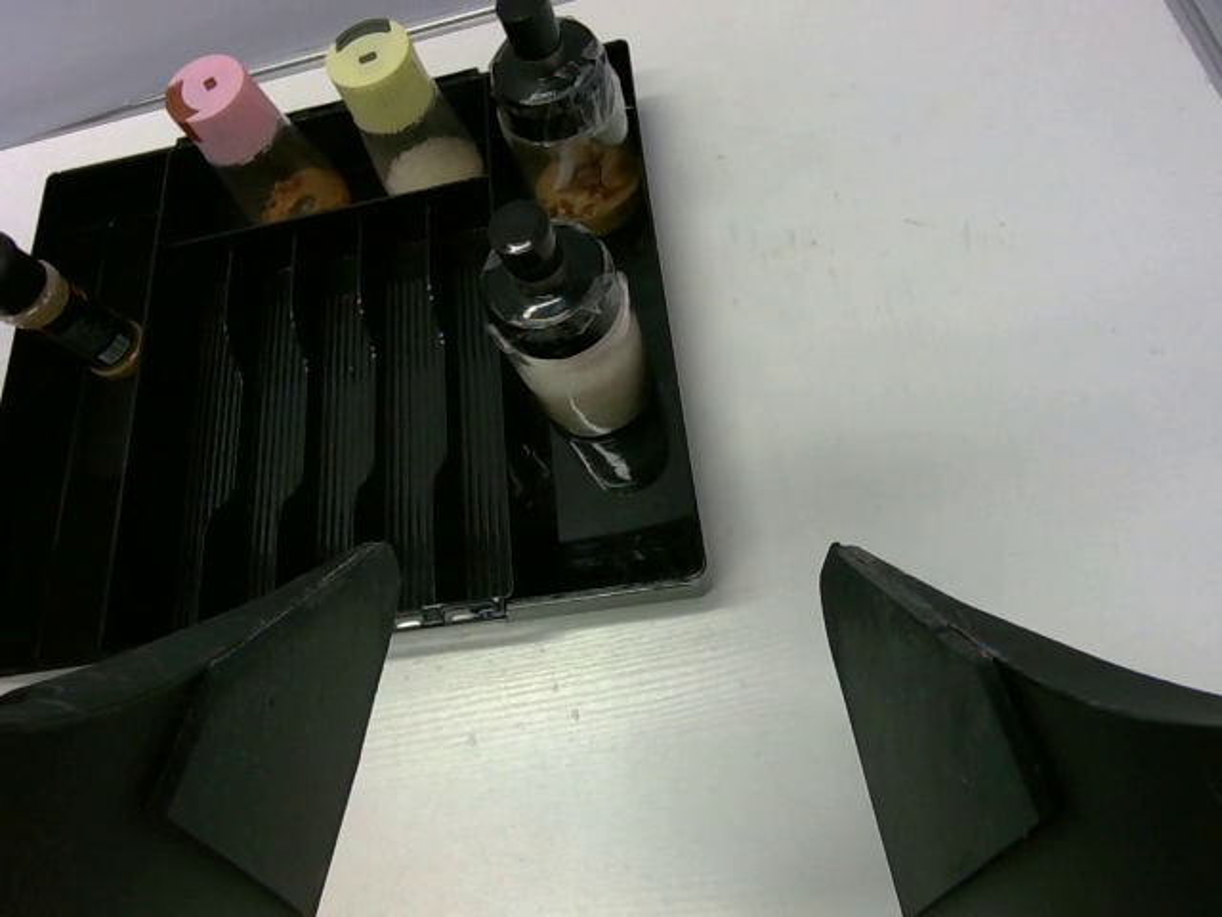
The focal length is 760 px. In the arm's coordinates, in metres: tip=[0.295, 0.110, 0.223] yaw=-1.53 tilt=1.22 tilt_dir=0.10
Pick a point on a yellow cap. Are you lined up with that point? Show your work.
Yellow cap: pixel (379, 60)
Where the gripper would land if lowered straight down: (696, 665)
Error right in the picture ≈ -0.138 m
Error up in the picture ≈ 0.289 m
Picture right, in the arm's axes = (cos(yaw), sin(yaw)) = (cos(-1.53), sin(-1.53)) = (0.041, -0.999)
Picture up, in the arm's axes = (-sin(yaw), cos(yaw)) = (0.999, 0.041)
Move = error right · picture right + error up · picture up = -0.138 · (0.041, -0.999) + 0.289 · (0.999, 0.041) = (0.283, 0.150) m
New position = tip + move = (0.295, 0.110) + (0.283, 0.150) = (0.578, 0.260) m
Length of the move = √(0.283² + 0.150²) = 0.320 m
Lined up (within 0.02 m)? 0.320 ≥ 0.02, so no
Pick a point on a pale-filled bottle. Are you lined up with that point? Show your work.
Pale-filled bottle: pixel (562, 318)
Where the gripper would land if lowered straight down: (696, 665)
Error right in the picture ≈ -0.039 m
Error up in the picture ≈ 0.127 m
Picture right, in the arm's axes = (cos(yaw), sin(yaw)) = (cos(-1.53), sin(-1.53)) = (0.041, -0.999)
Picture up, in the arm's axes = (-sin(yaw), cos(yaw)) = (0.999, 0.041)
Move = error right · picture right + error up · picture up = -0.039 · (0.041, -0.999) + 0.127 · (0.999, 0.041) = (0.125, 0.044) m
New position = tip + move = (0.295, 0.110) + (0.125, 0.044) = (0.420, 0.154) m
Length of the move = √(0.125² + 0.044²) = 0.133 m
Lined up (within 0.02 m)? 0.133 ≥ 0.02, so no
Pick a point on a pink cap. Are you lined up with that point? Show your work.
Pink cap: pixel (212, 96)
Where the gripper would land if lowered straight down: (696, 665)
Error right in the picture ≈ -0.231 m
Error up in the picture ≈ 0.283 m
Picture right, in the arm's axes = (cos(yaw), sin(yaw)) = (cos(-1.53), sin(-1.53)) = (0.041, -0.999)
Picture up, in the arm's axes = (-sin(yaw), cos(yaw)) = (0.999, 0.041)
Move = error right · picture right + error up · picture up = -0.231 · (0.041, -0.999) + 0.283 · (0.999, 0.041) = (0.273, 0.242) m
New position = tip + move = (0.295, 0.110) + (0.273, 0.242) = (0.568, 0.352) m
Length of the move = √(0.273² + 0.242²) = 0.365 m
Lined up (within 0.02 m)? 0.365 ≥ 0.02, so no
